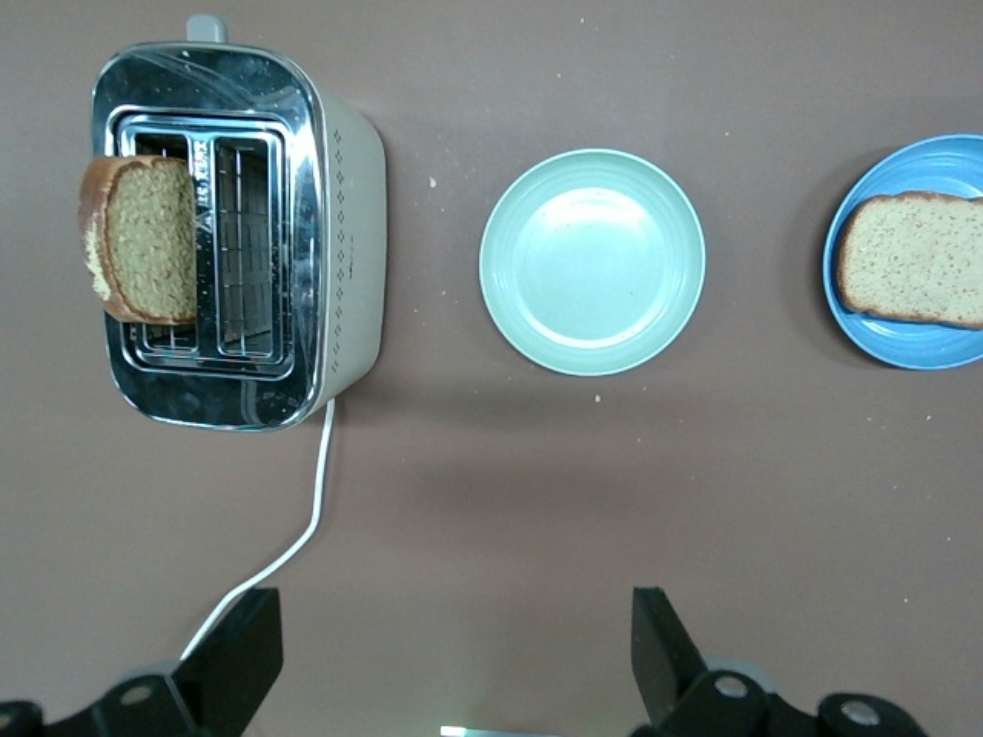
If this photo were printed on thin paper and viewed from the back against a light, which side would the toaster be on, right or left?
right

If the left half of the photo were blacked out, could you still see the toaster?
no

